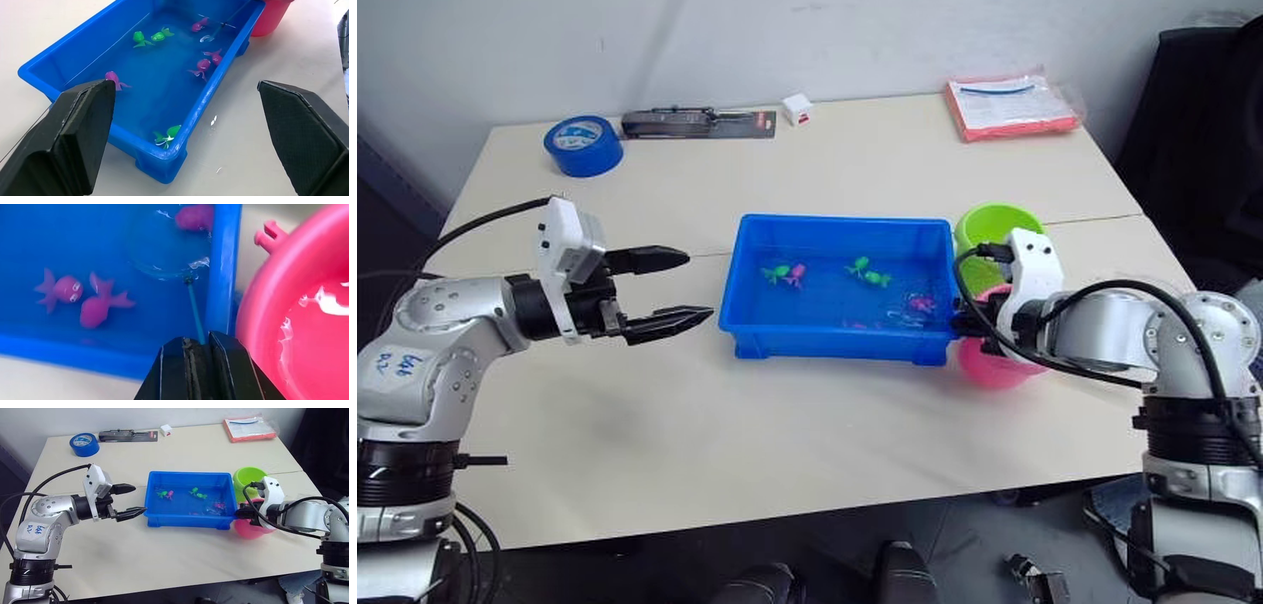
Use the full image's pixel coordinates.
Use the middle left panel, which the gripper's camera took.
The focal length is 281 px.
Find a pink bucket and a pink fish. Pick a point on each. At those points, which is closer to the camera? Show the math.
Pink bucket: at (343, 369), depth ≈ 14.4 cm
Pink fish: at (194, 217), depth ≈ 17.1 cm
Comparison: 14.4 < 17.1
Closer to the camera: pink bucket
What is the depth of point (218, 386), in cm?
6.9
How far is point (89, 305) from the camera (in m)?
0.183
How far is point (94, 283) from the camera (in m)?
0.186
